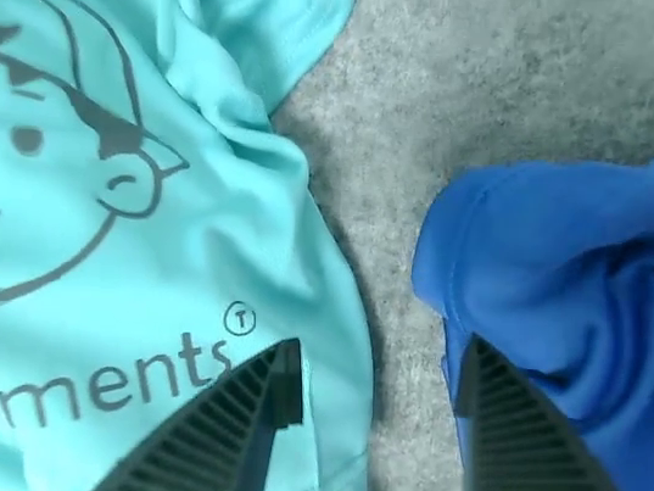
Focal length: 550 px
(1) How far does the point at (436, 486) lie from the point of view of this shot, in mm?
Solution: 236 millimeters.
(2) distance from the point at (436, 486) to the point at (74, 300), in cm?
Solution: 16.8 centimeters.
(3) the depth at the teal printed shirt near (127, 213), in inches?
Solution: 6.7 inches.
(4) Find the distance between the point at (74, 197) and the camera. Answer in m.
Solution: 0.163 meters.
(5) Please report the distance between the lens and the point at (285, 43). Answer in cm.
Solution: 21.8 centimeters.
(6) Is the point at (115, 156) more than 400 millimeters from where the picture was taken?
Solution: No.
